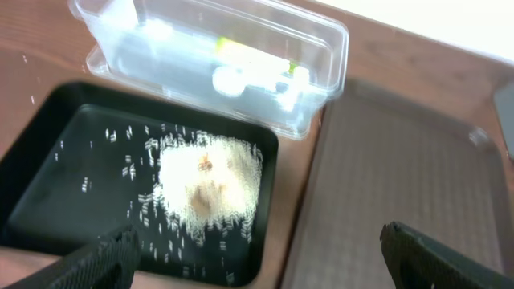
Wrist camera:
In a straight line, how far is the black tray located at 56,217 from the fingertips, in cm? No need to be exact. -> I'd put it at 28 centimetres.
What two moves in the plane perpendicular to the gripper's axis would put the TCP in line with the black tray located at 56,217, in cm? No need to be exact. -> Shift 21 centimetres left and 12 centimetres down.
